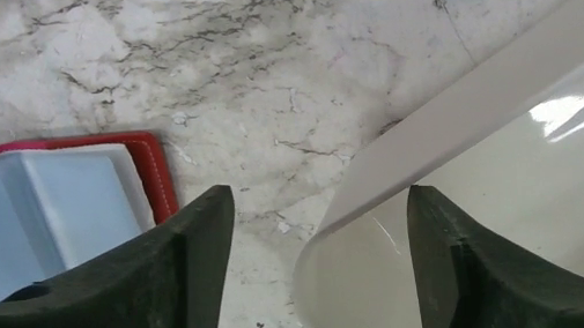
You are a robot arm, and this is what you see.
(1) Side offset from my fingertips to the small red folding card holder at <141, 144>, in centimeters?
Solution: Seen from the wrist camera, the small red folding card holder at <141, 144> is offset from the fingertips by 9.0 centimeters to the left.
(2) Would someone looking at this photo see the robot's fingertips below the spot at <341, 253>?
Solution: No.
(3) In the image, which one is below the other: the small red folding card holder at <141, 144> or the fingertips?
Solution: In the image, the fingertips are below the small red folding card holder at <141, 144>.
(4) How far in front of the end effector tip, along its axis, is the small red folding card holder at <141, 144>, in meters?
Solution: The forward distance from the fingertips along the approach axis to the small red folding card holder at <141, 144> is 0.070 meters.
